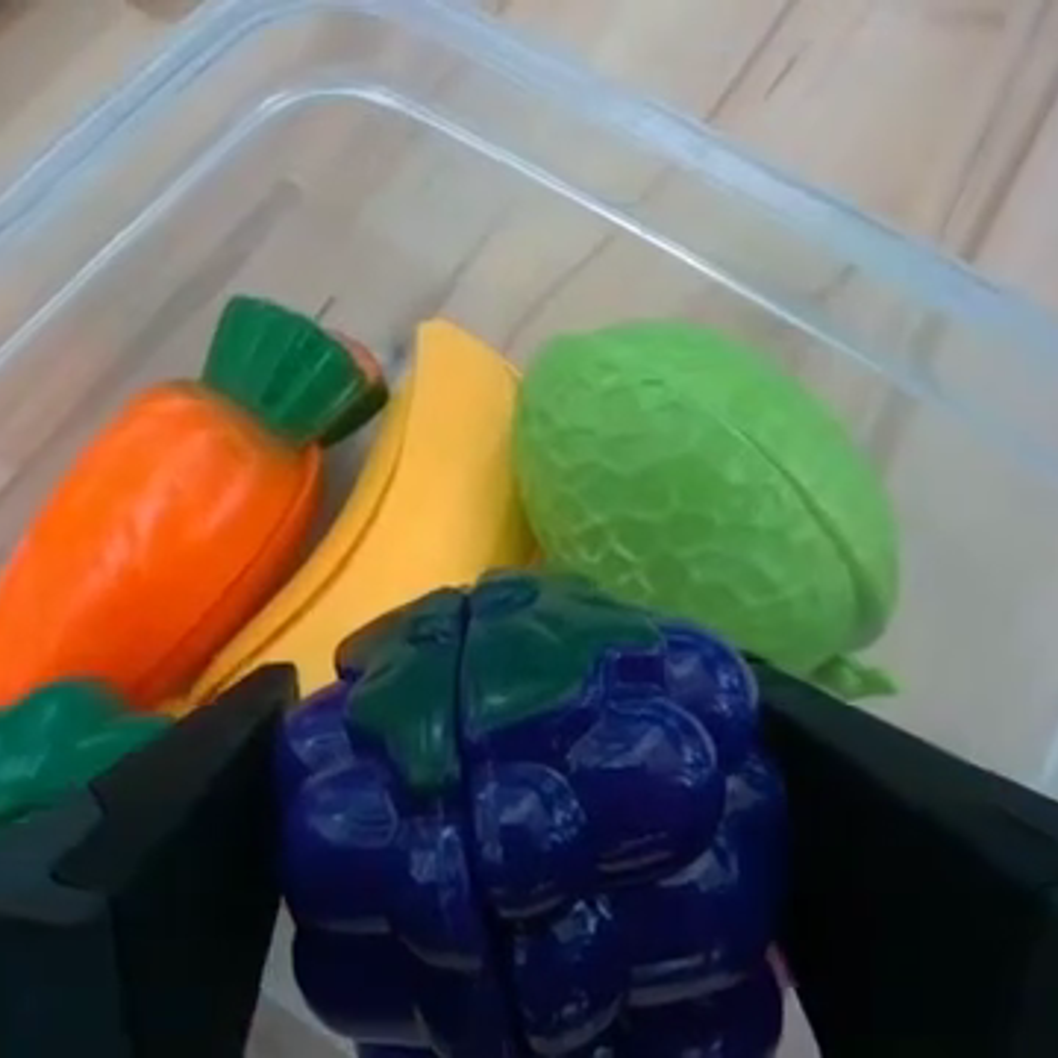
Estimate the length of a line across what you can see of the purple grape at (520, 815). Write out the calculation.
Real span ~ 4.3 cm
Opposite edges: (277, 815), (783, 815)
Span in pixels = 783 - 277 = 506 px
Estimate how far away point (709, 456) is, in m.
0.13
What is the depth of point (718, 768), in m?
0.08
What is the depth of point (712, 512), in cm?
13.2
